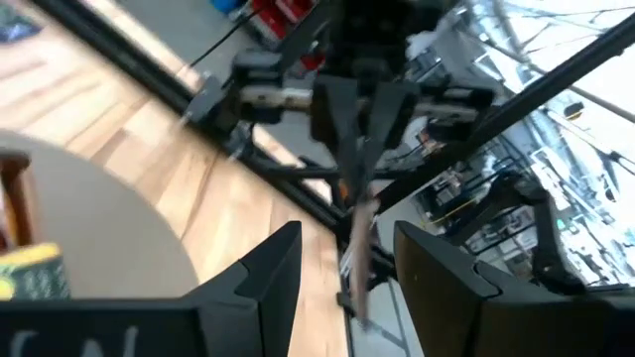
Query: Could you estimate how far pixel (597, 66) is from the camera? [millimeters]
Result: Approximately 543 mm.
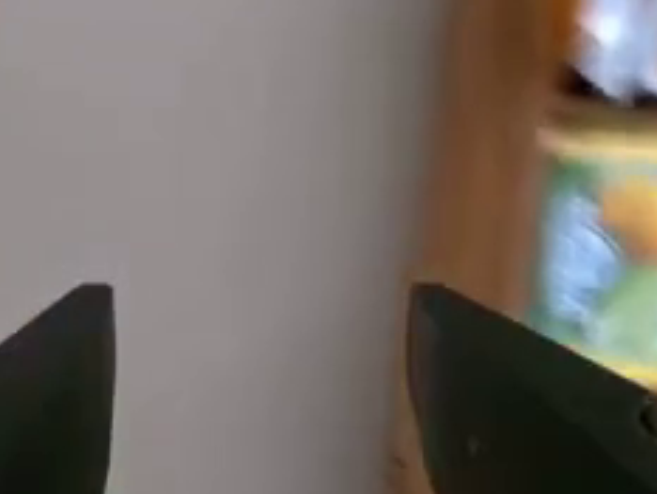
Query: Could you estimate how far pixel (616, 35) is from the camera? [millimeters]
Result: Approximately 226 mm.
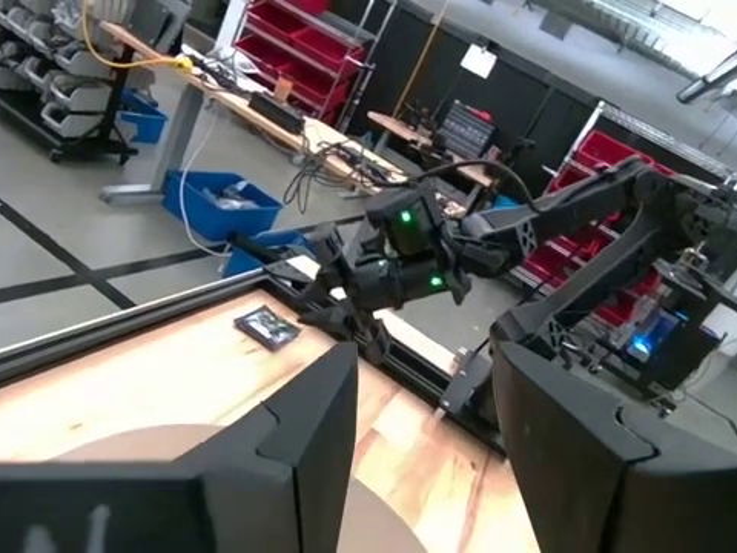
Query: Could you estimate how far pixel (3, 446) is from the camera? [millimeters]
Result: Approximately 360 mm.
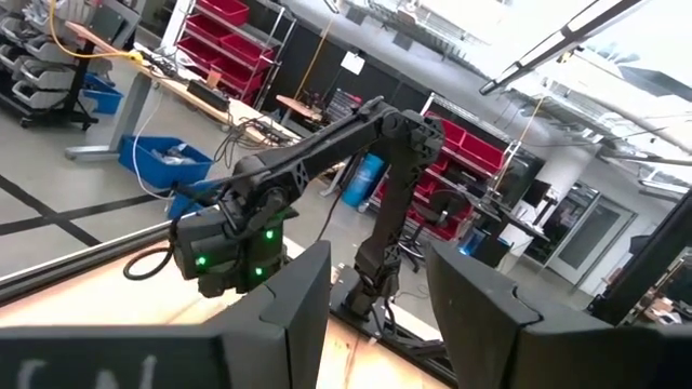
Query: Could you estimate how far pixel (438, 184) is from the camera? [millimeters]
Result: Approximately 3863 mm.
